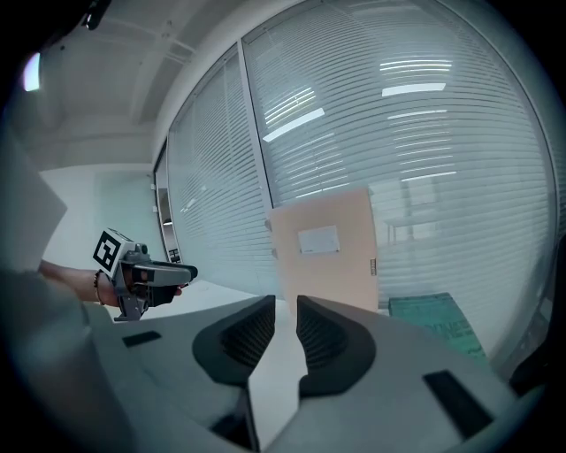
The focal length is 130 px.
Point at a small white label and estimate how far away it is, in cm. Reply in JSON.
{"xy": [318, 240], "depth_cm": 28.0}
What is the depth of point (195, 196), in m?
0.711
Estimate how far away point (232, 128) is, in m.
0.495
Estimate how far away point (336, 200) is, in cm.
24.9
